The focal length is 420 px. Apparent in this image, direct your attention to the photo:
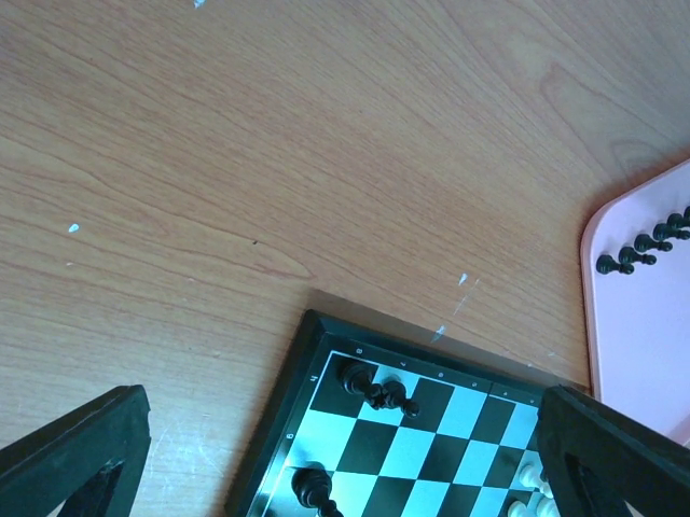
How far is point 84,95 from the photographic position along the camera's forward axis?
0.161 m

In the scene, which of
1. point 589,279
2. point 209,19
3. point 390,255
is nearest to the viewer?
point 209,19

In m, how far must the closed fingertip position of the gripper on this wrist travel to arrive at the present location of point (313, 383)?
0.122

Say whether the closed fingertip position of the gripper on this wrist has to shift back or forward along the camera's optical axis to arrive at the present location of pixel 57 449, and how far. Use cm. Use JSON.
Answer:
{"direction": "back", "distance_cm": 2.9}

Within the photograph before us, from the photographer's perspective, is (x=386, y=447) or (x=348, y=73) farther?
(x=386, y=447)

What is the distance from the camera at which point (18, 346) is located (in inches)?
6.55

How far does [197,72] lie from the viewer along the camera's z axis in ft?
0.581

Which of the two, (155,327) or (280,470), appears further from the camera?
(280,470)

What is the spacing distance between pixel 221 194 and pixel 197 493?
6.00 inches

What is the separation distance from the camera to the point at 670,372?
0.423 meters

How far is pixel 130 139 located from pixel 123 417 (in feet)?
0.412

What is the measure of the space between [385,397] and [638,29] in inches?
12.52

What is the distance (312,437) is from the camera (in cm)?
22.0

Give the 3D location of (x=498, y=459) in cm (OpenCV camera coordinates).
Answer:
(11.2, 14.1, 29.6)

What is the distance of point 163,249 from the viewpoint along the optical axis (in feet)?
0.605

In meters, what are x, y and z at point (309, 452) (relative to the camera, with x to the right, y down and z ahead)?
(-0.016, 0.101, 0.221)

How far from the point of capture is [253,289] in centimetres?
20.7

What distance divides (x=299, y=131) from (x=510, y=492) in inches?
11.70

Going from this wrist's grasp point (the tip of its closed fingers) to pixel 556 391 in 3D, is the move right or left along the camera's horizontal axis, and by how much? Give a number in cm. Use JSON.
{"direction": "right", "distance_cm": 4.5}

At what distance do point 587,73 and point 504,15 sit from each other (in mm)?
85

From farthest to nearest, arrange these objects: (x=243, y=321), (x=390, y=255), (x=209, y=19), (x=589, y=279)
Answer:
(x=589, y=279) > (x=390, y=255) > (x=243, y=321) > (x=209, y=19)

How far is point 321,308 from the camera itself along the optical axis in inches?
8.92

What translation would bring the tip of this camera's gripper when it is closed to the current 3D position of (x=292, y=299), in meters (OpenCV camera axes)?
(-0.026, -0.014, 0.122)

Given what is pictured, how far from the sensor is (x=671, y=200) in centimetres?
35.9

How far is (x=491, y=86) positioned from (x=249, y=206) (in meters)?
0.163

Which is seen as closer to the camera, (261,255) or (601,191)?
(261,255)

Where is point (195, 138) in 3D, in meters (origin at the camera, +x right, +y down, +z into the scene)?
(-0.063, -0.053, 0.182)
